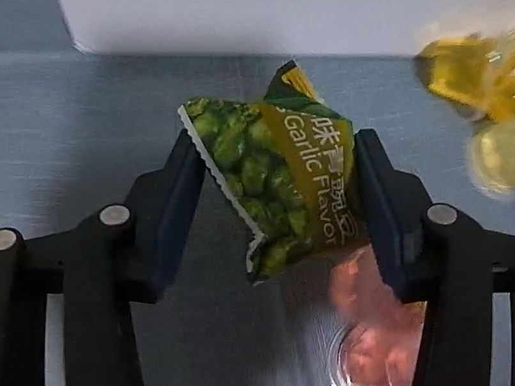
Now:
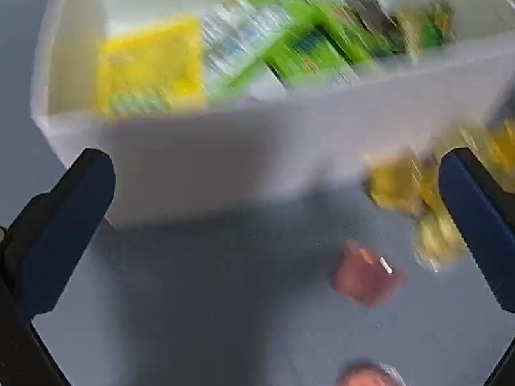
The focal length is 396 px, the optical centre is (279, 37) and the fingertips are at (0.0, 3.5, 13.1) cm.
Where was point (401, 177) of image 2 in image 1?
[466, 66]
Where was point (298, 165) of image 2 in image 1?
out of view
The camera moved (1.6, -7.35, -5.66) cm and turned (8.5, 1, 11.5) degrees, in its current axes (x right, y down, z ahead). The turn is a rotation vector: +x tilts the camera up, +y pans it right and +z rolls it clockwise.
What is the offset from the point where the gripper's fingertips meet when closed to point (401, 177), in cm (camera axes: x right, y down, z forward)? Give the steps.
Same point in image 1: (466, 66)
Lens distortion: too large to triangulate
Estimated depth ≈ 24.2 cm
Right of the camera ≈ 8.1 cm
Down from the camera ≈ 9.3 cm
Offset = (right, down, depth) - fingertips = (8.1, 9.3, 24.2) - (0.0, 3.5, 13.1) = (8.1, 5.8, 11.1) cm
Would the fingertips close on that exact spot? no
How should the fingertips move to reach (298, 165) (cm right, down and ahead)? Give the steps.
Same point in image 1: out of view, so can't triangulate
Estimated depth ≈ 22.0 cm
Right of the camera ≈ 1.1 cm
Down from the camera ≈ 7.4 cm
Offset = (right, down, depth) - fingertips = (1.1, 7.4, 22.0) - (0.0, 3.5, 13.1) = (1.1, 3.9, 8.9) cm
Would the fingertips close on that exact spot? no
